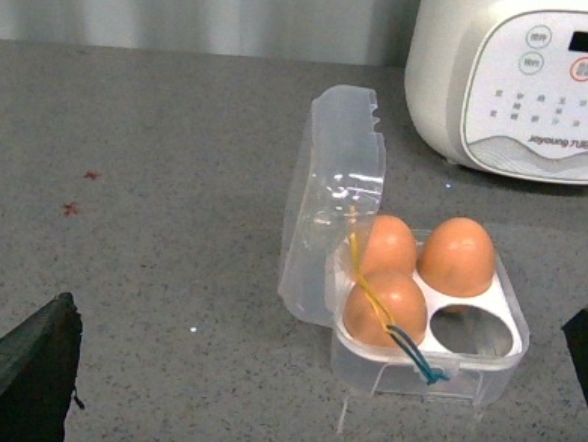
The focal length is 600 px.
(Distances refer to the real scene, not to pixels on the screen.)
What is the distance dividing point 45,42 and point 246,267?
1.594 ft

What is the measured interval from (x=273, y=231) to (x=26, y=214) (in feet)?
0.58

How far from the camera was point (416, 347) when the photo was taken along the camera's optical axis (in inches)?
11.85

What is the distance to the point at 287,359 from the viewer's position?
0.33m

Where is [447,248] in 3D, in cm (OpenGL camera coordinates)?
(8.4, -1.5, -33.5)

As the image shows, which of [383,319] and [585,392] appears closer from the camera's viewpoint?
[585,392]

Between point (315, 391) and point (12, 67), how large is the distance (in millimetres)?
537

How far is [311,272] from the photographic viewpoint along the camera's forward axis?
287 millimetres

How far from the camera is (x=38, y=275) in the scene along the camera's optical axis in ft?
1.22

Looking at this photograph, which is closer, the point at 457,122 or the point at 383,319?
the point at 383,319

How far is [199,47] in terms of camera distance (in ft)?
2.31

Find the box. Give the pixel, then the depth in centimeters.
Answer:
(453, 382), 31.0 centimeters

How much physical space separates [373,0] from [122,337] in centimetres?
49.1

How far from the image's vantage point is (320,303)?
0.30 m

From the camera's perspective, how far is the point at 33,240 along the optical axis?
1.313 feet

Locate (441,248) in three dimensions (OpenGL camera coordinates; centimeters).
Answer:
(8.1, -1.5, -33.7)

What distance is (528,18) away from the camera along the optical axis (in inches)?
16.04
